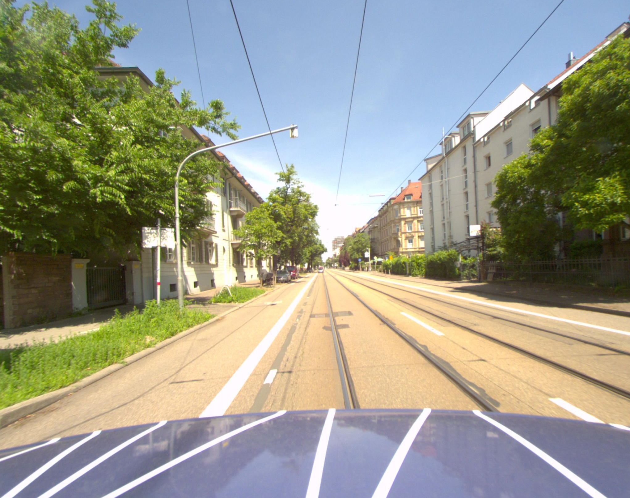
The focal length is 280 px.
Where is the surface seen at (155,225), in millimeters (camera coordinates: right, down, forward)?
(-6140, -877, 11487)

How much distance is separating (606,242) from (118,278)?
2492cm

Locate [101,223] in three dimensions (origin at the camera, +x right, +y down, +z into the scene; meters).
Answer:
(-6.29, -0.71, 8.87)

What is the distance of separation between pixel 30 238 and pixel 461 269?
23834mm

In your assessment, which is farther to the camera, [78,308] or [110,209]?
[78,308]

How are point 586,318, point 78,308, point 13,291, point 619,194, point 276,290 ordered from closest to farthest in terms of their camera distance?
1. point 586,318
2. point 619,194
3. point 13,291
4. point 78,308
5. point 276,290

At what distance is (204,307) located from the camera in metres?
13.3

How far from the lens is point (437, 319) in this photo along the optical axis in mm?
7843

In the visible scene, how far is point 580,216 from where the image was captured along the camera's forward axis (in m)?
8.68

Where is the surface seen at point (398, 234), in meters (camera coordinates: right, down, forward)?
(19.48, -3.25, 63.93)

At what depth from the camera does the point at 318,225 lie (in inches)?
1784

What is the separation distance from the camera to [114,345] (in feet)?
20.1

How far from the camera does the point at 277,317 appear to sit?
33.4 feet

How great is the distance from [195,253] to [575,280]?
22.9 m

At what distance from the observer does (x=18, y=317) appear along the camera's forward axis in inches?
335

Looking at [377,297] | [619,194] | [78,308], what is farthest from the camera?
[377,297]

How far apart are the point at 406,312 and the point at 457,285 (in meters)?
11.5

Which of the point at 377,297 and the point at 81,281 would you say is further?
the point at 377,297

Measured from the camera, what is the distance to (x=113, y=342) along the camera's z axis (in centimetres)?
645

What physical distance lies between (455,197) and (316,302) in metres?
28.7

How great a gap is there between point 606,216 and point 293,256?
132ft

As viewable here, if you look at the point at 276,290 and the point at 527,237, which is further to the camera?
the point at 276,290

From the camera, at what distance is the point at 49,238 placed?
311 inches
